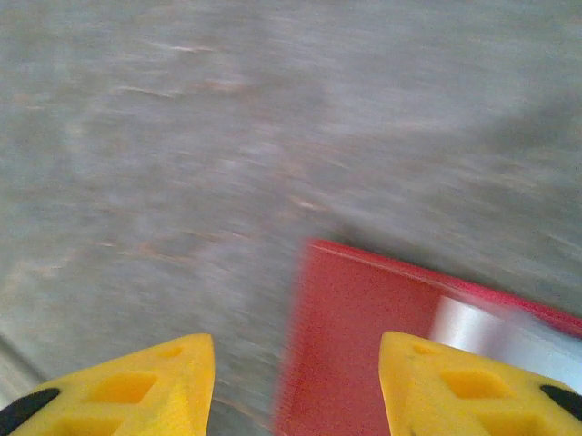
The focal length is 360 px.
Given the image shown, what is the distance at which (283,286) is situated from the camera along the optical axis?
17.3 cm

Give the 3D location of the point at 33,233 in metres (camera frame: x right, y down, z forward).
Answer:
(-0.236, 0.017, 0.318)

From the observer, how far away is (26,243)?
329 millimetres

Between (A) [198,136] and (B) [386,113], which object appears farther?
(A) [198,136]

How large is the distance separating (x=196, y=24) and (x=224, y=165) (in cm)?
7.0

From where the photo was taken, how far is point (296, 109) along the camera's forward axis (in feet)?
0.499

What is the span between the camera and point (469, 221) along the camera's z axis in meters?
0.123

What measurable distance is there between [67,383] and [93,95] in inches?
8.53

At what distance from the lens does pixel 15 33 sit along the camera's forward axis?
0.887 ft

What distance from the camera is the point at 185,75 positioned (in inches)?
7.20

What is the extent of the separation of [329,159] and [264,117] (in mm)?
38

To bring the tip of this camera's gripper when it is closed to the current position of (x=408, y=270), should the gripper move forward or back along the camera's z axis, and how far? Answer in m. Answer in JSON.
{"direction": "forward", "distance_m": 0.042}

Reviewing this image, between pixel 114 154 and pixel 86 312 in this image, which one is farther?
pixel 86 312

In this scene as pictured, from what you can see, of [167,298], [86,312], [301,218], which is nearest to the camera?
[301,218]

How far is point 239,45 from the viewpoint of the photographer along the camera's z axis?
16.2 cm

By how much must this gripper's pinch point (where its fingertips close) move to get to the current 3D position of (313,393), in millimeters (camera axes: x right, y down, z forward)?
(8, 49, 74)

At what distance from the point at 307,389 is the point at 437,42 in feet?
0.512

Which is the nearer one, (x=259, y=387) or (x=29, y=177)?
(x=259, y=387)

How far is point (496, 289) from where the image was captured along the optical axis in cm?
12.3

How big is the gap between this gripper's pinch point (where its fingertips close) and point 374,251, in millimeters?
64

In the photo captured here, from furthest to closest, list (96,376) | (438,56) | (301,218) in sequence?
1. (301,218)
2. (438,56)
3. (96,376)

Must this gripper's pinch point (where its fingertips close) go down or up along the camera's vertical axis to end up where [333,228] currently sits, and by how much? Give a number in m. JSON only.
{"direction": "up", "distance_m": 0.029}

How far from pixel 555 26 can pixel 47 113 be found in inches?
12.18

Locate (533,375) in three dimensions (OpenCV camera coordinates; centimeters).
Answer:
(4.5, 3.1, 6.7)

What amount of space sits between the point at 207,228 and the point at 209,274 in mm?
27

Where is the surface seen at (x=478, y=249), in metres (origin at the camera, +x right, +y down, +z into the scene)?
(0.064, 0.012, 0.123)

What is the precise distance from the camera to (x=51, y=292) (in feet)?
1.050
